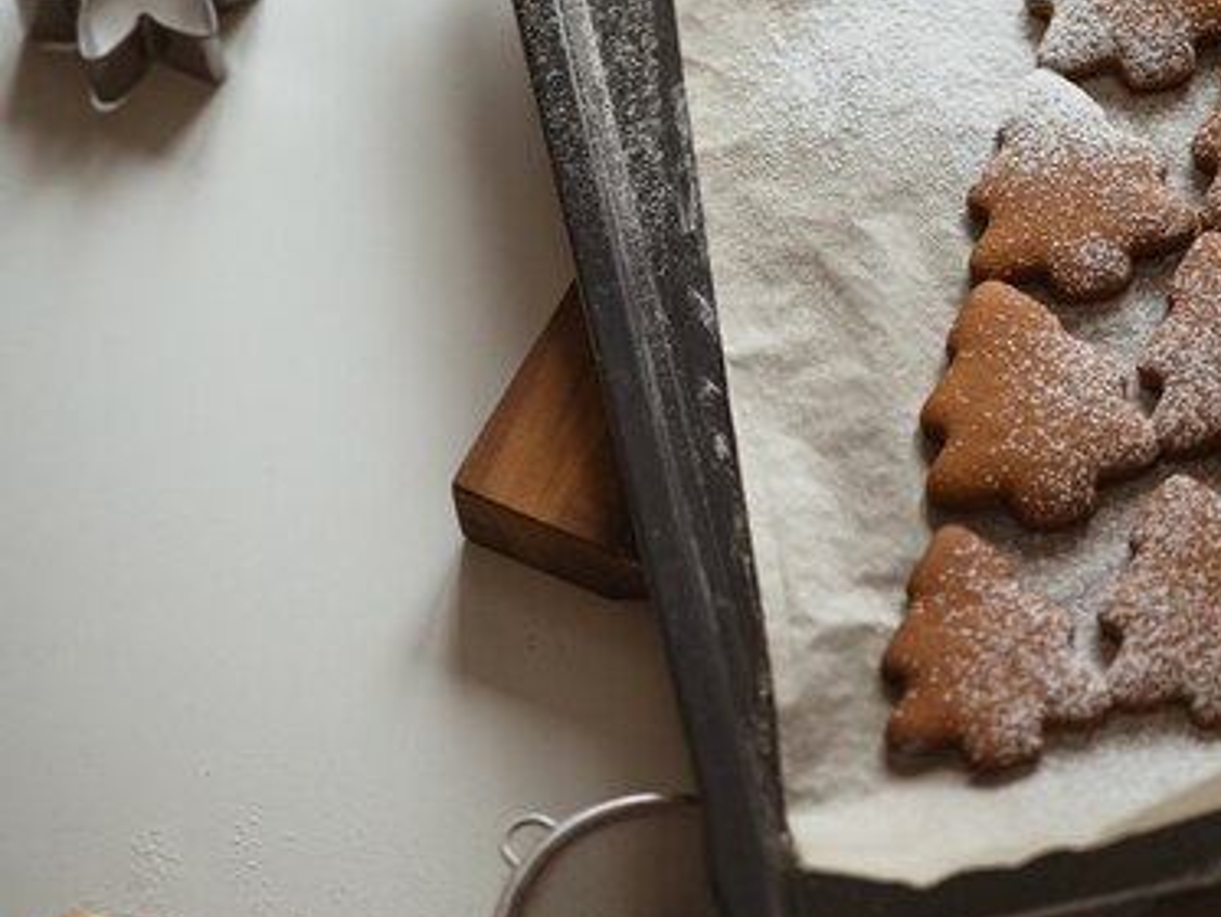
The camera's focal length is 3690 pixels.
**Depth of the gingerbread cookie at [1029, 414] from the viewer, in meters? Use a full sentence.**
The z-distance from the camera to the gingerbread cookie at [1029, 414] is 0.995 m.

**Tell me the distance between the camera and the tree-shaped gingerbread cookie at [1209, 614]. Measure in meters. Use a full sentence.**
The distance from the camera to the tree-shaped gingerbread cookie at [1209, 614] is 0.962 m.

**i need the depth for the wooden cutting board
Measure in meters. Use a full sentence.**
The camera is separated from the wooden cutting board by 1.051 m.

